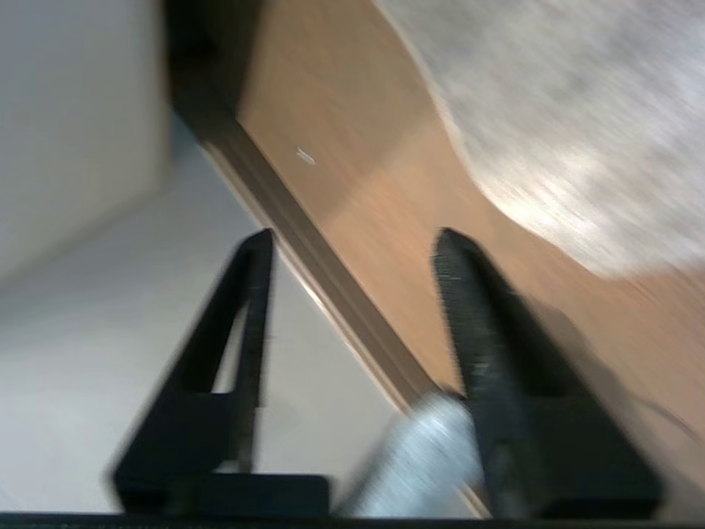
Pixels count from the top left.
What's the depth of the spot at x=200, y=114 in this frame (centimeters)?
The camera is separated from the spot at x=200, y=114 by 73.1 centimeters.
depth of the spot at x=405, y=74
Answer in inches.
The spot at x=405, y=74 is at a depth of 16.9 inches.
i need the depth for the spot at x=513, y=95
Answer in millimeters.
In this image, the depth of the spot at x=513, y=95 is roughly 347 millimeters.
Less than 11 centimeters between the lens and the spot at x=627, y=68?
no
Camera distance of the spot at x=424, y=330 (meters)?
Along the camera's viewing axis, the spot at x=424, y=330 is 0.700 meters out.
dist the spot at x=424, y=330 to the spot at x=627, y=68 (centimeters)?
The real-world distance between the spot at x=424, y=330 and the spot at x=627, y=68 is approximately 47.4 centimeters.
